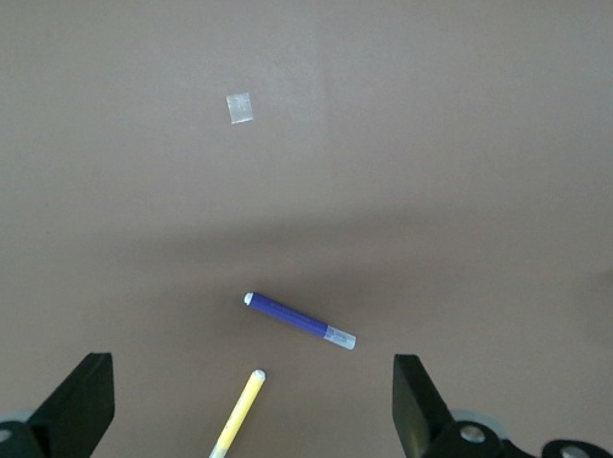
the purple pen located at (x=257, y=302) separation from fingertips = 362 mm
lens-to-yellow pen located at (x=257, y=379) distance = 530 mm
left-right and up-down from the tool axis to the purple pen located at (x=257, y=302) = left by 19 mm, down by 96 mm
